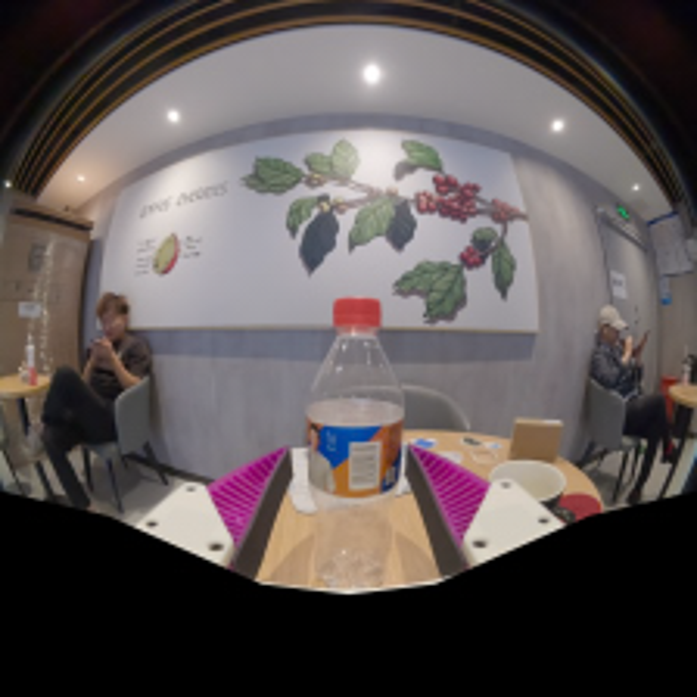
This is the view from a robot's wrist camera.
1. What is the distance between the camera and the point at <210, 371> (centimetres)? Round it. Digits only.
141
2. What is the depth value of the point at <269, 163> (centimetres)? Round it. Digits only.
130
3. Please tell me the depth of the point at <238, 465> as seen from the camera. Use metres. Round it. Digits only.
1.44
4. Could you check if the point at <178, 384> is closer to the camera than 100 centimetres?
No
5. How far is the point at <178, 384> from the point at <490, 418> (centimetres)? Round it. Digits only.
185
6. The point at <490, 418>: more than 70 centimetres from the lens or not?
Yes
